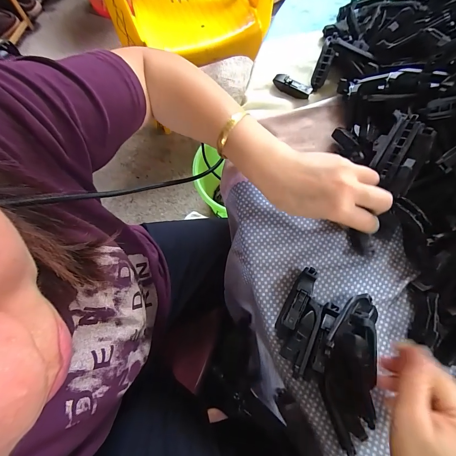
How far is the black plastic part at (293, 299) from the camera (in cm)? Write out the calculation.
Edge pixels: (313, 268), (278, 338)
True size ~ 7.9 cm
Size in pixels = sqrt((313 - 278)**2 + (338 - 268)**2) = 78 px
Focal length ~ 270 px
Distance from the camera = focal length * true size / size in pixels = 270 * 7.9 / 78 = 27.3 cm
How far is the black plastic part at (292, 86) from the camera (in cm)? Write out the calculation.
Edge pixels: (273, 78), (309, 96)
True size ~ 5.2 cm
Size in pixels = sqrt((309 - 273)**2 + (96 - 78)**2) = 40 px
Distance from the camera = focal length * true size / size in pixels = 270 * 5.2 / 40 = 35.1 cm
